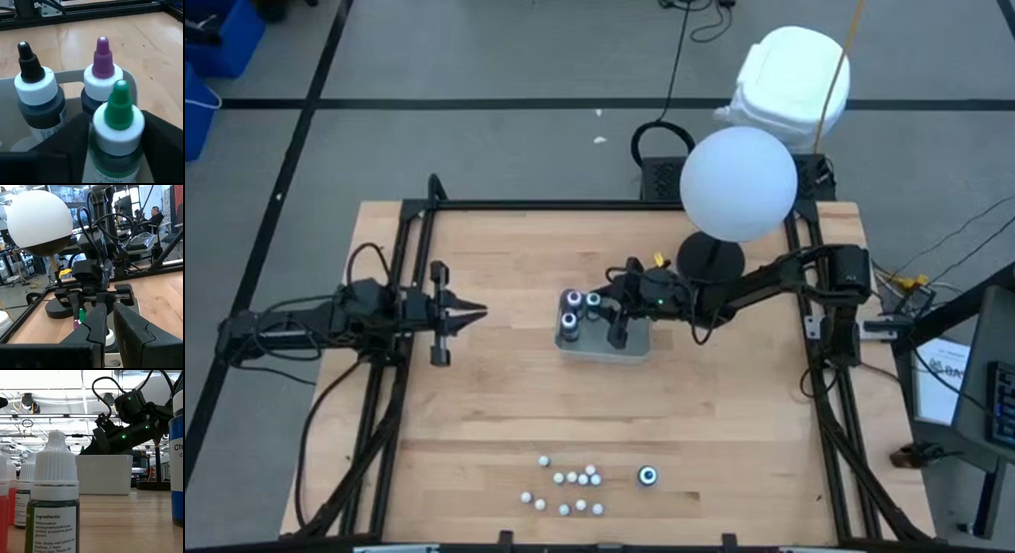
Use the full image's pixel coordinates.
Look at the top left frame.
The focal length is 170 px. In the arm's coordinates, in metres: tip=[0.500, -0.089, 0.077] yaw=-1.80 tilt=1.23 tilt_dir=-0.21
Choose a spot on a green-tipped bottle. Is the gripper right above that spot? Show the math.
Green-tipped bottle: pixel (116, 130)
Spot straight below the gripper: (112, 176)
Offset right in the picture: about -0.001 m
Offset up in the picture: about -0.020 m (measured parallel to the ground, though from here the point appears above the landing spot)
Picture right, in the arm's axes = (cos(yaw), sin(yaw)) = (cos(-1.80), sin(-1.80)) = (-0.227, -0.974)
Picture up, in the arm's axes = (-sin(yaw), cos(yaw)) = (0.974, -0.227)
Move = offset right * picture right + offset up * picture up = -0.001 * (-0.227, -0.974) + (-0.020) * (0.974, -0.227) = (-0.019, 0.006) m
Target = tip + move = (0.500, -0.089) + (-0.019, 0.006) = (0.481, -0.083) m
Distance to move = sqrt((-0.019)^2 + 0.006^2) = 0.01992 m
Lined up (within 0.02 m)? 0.01992 < 0.02, so yes
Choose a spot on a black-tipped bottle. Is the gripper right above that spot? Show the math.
Black-tipped bottle: pixel (36, 97)
Spot straight below the gripper: (112, 176)
Offset right in the picture: about -0.050 m
Offset up in the picture: about 0.011 m
Picture right, in the arm's axes = (cos(yaw), sin(yaw)) = (cos(-1.80), sin(-1.80)) = (-0.227, -0.974)
Picture up, in the arm's axes = (-sin(yaw), cos(yaw)) = (0.974, -0.227)
Move = offset right * picture right + offset up * picture up = -0.050 * (-0.227, -0.974) + 0.011 * (0.974, -0.227) = (0.022, 0.046) m
Target = tip + move = (0.500, -0.089) + (0.022, 0.046) = (0.522, -0.043) m
Distance to move = sqrt(0.022^2 + 0.046^2) = 0.051 m
Lined up (within 0.02 m)? 0.051 >= 0.02, so no
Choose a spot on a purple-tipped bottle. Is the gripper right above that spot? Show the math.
Purple-tipped bottle: pixel (101, 78)
Spot straight below the gripper: (112, 176)
Offset right in the picture: about -0.007 m
Offset up in the picture: about 0.019 m
Picture right, in the arm's axes = (cos(yaw), sin(yaw)) = (cos(-1.80), sin(-1.80)) = (-0.227, -0.974)
Picture up, in the arm's axes = (-sin(yaw), cos(yaw)) = (0.974, -0.227)
Move = offset right * picture right + offset up * picture up = -0.007 * (-0.227, -0.974) + 0.019 * (0.974, -0.227) = (0.020, 0.003) m
Target = tip + move = (0.500, -0.089) + (0.020, 0.003) = (0.520, -0.086) m
Distance to move = sqrt(0.020^2 + 0.003^2) = 0.02022 m
Lined up (within 0.02 m)? 0.02022 >= 0.02, so no
